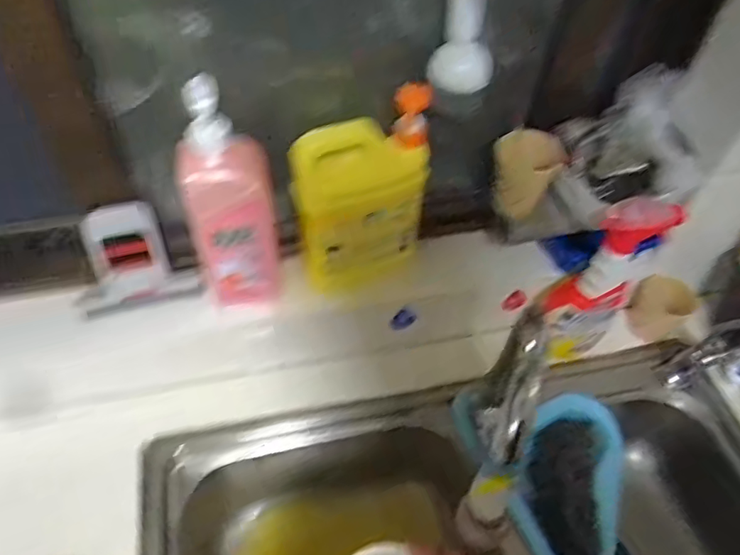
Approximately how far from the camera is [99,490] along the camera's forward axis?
794mm

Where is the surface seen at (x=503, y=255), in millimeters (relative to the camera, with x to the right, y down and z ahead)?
(183, -31, 760)

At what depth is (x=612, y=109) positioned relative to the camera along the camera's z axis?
26.30 inches

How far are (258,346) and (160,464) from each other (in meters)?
0.241

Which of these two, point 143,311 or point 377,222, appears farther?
point 143,311

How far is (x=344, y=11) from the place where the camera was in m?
0.557

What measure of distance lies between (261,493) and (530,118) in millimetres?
639

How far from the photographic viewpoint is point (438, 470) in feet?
2.380

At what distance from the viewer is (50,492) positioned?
0.763 m

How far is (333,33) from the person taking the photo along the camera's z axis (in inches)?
22.58

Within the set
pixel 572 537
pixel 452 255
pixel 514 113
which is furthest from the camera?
pixel 452 255

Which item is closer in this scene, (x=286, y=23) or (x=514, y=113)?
(x=286, y=23)

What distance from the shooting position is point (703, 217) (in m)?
0.888

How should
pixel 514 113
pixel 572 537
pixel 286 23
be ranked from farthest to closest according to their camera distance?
pixel 514 113
pixel 572 537
pixel 286 23

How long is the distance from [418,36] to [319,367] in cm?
50.9

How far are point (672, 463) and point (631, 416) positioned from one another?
0.264 ft

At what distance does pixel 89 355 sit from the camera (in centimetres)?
79.9

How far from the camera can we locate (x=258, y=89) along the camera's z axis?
2.050 ft

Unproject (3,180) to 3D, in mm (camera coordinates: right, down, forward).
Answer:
(-473, -125, 717)

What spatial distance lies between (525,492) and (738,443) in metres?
0.304

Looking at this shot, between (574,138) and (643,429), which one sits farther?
(643,429)

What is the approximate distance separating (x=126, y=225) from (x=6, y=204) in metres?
0.229

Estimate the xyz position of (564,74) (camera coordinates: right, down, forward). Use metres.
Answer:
(0.234, -0.245, 0.668)
